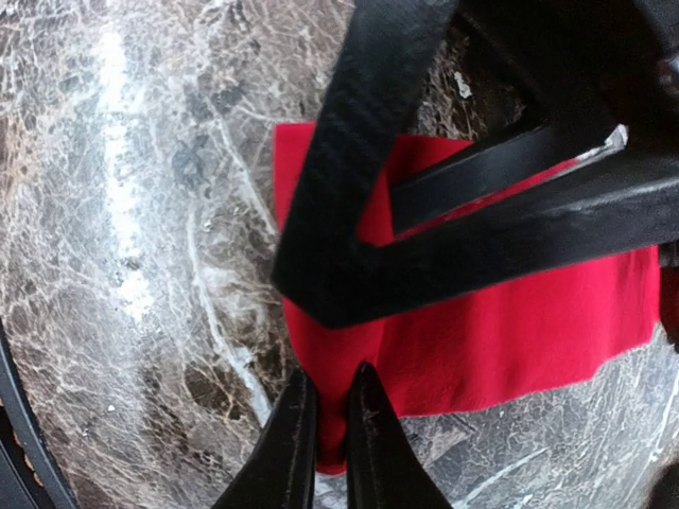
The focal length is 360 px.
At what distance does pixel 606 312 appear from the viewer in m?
0.112

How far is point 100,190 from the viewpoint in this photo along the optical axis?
7.4 cm

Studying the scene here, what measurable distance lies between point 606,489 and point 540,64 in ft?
0.844

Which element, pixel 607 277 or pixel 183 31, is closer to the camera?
pixel 183 31

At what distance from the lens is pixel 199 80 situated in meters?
0.076

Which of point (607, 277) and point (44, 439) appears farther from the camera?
point (607, 277)

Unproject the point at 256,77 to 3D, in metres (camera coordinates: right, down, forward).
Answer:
(-0.017, -0.043, 0.079)

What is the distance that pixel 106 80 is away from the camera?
7.0 cm

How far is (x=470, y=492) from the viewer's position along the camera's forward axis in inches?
4.58

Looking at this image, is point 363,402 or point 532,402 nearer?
point 363,402

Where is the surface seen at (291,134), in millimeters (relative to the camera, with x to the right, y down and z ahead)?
(-9, -28, 82)

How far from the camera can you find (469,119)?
0.309 feet

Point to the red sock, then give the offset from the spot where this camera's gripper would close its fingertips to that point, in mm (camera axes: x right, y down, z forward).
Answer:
[498, 329], offset (50, -8, 20)

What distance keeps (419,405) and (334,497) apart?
43 mm

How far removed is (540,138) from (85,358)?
4.86 inches

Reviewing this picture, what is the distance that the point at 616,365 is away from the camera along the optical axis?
0.431 feet

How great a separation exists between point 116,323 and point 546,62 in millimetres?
118

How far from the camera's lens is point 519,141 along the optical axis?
0.071 metres
